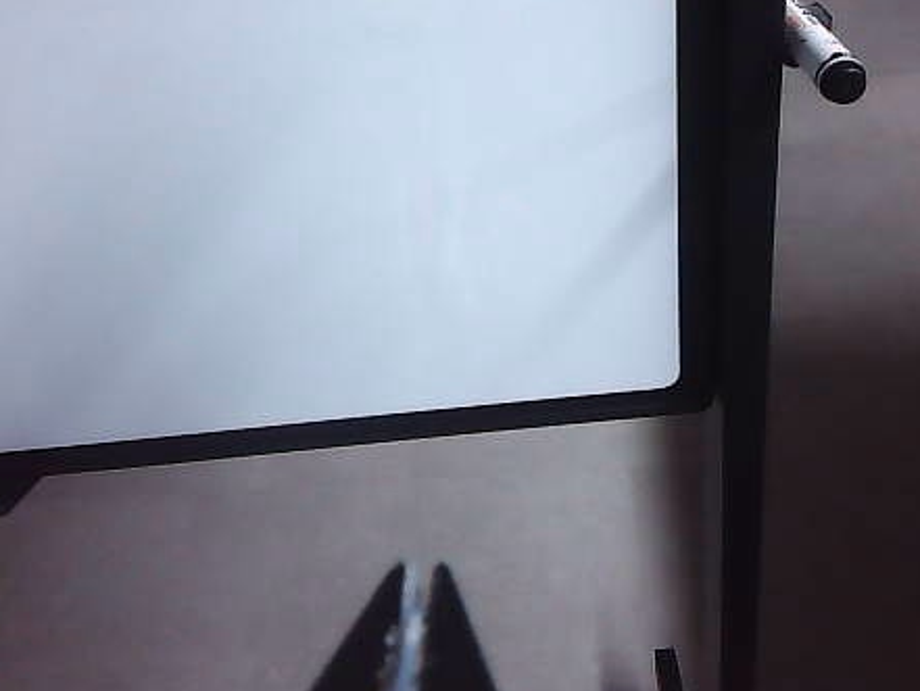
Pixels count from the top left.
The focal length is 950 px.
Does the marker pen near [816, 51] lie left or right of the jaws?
From the hand's current position, the marker pen near [816, 51] is to the right.

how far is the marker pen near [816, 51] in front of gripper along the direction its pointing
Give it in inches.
Moving straight along its axis, the tool tip reaches the level of the marker pen near [816, 51] after 10.2 inches.

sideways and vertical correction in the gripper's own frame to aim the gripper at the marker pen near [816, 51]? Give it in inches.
To line the gripper up with the marker pen near [816, 51] in its own frame, it should move 4.4 inches to the right and 1.9 inches down.

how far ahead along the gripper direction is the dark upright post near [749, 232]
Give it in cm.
Along the gripper's pointing direction, the dark upright post near [749, 232] lies ahead of the fingertips by 27.2 centimeters.

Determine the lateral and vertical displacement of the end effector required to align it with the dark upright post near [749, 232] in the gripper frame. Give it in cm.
To center the dark upright post near [749, 232] on the tool axis, the gripper moves 10.3 centimeters to the right and 13.4 centimeters down.

